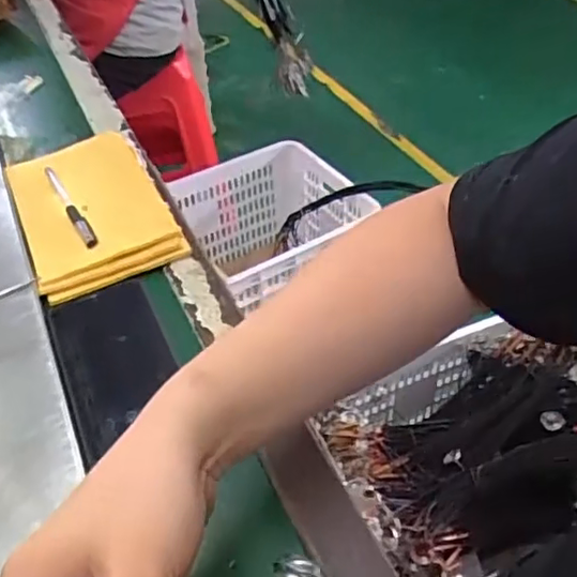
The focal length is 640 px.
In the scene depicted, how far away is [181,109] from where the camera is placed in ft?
5.528

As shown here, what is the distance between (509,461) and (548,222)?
0.657 m

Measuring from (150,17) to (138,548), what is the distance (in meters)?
1.510

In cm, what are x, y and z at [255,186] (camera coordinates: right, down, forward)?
(-8.8, -26.9, 169.6)

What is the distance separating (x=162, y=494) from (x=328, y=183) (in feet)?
4.400

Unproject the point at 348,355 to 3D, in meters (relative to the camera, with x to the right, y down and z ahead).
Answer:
(0.034, 0.038, 0.364)

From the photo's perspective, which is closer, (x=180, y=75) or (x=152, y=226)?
(x=152, y=226)

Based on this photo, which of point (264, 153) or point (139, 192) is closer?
point (139, 192)

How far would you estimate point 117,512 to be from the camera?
0.273 metres

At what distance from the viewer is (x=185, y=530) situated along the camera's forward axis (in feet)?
0.897

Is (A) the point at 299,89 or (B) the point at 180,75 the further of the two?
(A) the point at 299,89

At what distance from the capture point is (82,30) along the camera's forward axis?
59.26 inches

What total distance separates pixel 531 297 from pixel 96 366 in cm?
30.3

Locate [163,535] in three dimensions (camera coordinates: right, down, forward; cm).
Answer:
(-5.2, 10.3, 26.8)

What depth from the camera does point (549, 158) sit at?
332 millimetres

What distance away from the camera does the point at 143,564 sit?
260 mm

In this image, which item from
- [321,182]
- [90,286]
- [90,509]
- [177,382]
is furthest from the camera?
[321,182]

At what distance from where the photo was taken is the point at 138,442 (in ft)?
0.981

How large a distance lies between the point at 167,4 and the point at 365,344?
146.9cm

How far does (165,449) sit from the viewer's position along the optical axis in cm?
29.2

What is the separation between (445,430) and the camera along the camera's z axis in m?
0.966

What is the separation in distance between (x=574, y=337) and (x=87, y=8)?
1423 mm

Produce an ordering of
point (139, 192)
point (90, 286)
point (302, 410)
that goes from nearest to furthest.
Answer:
1. point (302, 410)
2. point (90, 286)
3. point (139, 192)
